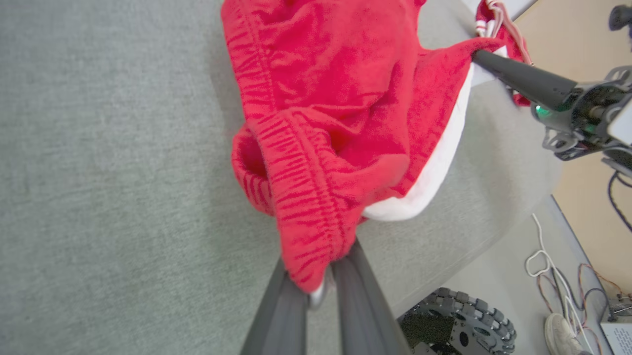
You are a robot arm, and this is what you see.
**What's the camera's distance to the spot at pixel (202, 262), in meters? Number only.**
0.117

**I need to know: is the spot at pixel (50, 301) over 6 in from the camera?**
no

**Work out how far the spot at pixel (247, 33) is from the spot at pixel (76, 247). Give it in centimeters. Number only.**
12.5

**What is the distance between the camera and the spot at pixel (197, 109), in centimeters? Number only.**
13.5

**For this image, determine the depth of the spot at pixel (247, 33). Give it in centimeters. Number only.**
12.5

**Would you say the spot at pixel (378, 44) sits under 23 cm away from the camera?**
yes

